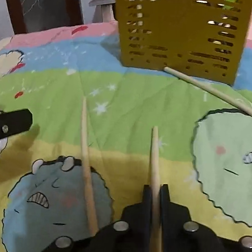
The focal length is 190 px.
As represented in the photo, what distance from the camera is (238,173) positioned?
118 mm

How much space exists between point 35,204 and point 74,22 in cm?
158.9

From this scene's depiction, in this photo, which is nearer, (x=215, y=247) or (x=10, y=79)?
(x=215, y=247)

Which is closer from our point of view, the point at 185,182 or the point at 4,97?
the point at 185,182

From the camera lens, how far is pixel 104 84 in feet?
0.708

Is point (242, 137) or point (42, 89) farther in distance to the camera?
point (42, 89)

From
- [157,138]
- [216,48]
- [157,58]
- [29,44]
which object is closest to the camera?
[157,138]

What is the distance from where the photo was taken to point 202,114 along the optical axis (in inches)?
6.38

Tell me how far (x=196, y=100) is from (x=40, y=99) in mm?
179

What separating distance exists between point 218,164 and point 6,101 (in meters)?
0.268

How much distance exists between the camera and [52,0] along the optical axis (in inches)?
47.70

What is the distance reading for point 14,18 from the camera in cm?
124.5

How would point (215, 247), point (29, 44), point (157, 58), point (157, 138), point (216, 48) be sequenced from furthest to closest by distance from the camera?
point (29, 44), point (157, 58), point (216, 48), point (157, 138), point (215, 247)

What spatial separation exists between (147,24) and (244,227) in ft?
0.712

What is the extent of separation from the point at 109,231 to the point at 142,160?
0.072 meters

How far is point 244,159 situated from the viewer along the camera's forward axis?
4.91 inches

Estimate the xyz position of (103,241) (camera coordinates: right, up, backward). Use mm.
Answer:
(-11, -46, -66)

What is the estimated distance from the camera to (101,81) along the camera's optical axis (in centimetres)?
22.0

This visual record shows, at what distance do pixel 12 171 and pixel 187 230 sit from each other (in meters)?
0.155

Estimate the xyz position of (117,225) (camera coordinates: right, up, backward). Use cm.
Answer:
(-0.5, -4.4, -7.7)

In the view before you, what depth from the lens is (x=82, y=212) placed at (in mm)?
116

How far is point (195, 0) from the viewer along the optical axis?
0.152 metres

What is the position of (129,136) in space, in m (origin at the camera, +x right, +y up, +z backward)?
(0.003, -0.009, -0.156)
